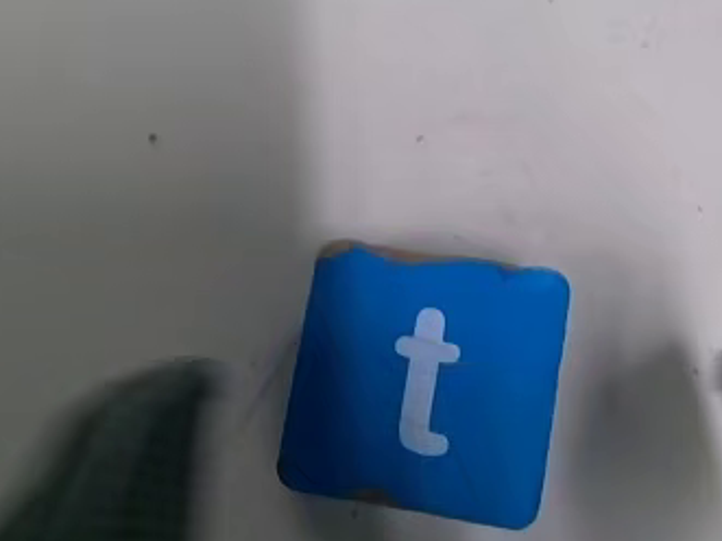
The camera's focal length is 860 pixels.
<question>What depth does the camera see pixel (524, 319) at?</question>
<answer>4.0 inches.</answer>
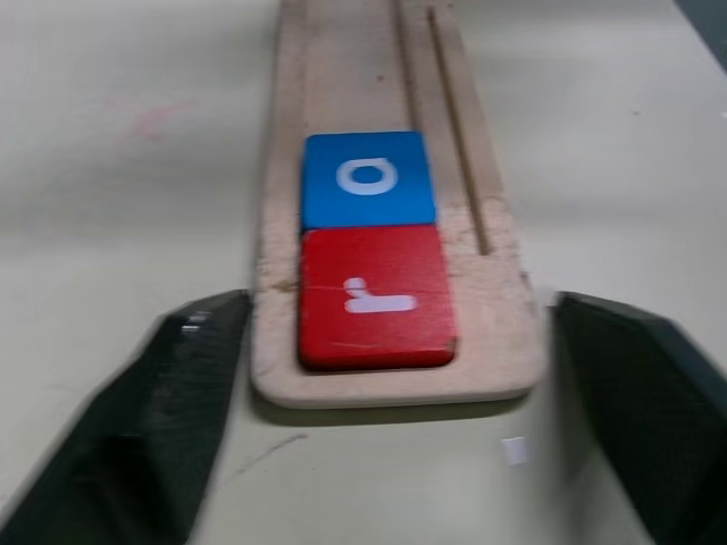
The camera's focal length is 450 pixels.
<question>What depth does the camera see pixel (475, 75) at?</question>
<answer>5.7 inches.</answer>
